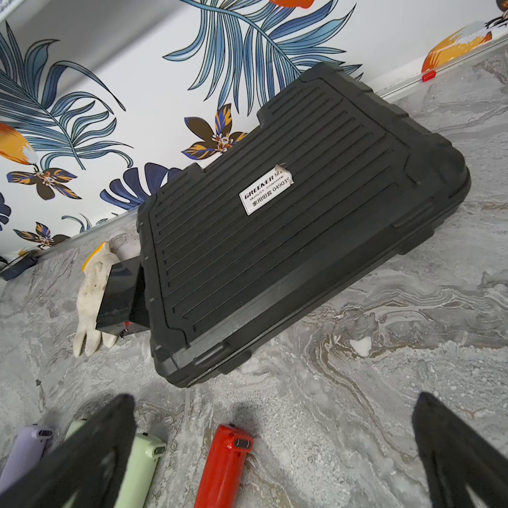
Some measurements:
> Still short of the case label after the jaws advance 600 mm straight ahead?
no
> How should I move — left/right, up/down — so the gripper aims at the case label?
3 mm to the left; 5 mm up
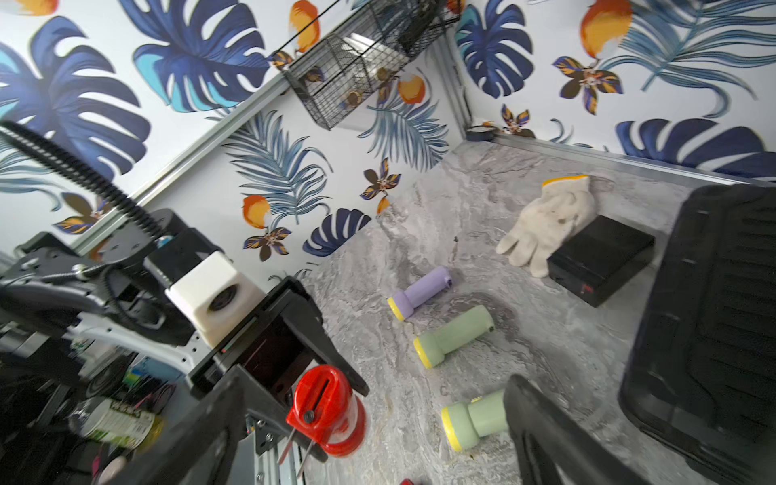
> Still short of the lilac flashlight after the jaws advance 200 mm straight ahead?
yes
